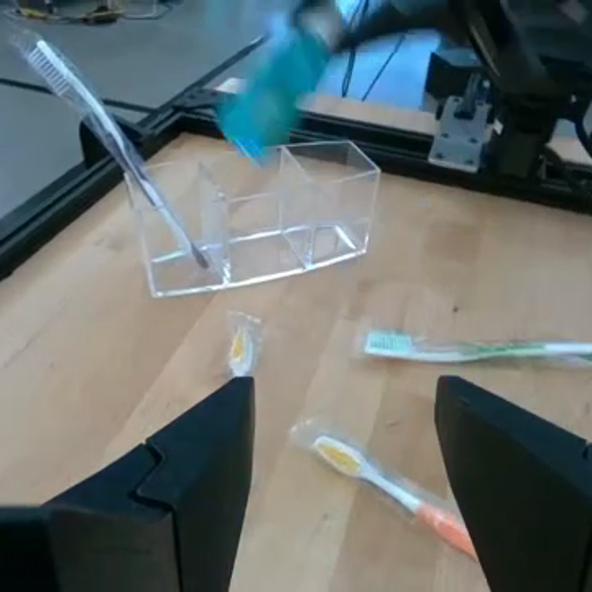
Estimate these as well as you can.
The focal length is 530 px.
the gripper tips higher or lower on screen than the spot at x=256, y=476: higher
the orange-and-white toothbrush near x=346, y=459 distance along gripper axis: 15.3 centimeters
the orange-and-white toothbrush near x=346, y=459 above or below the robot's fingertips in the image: below
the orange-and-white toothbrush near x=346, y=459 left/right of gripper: right
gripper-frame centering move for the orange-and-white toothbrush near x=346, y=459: right by 1.9 centimeters / down by 13.0 centimeters
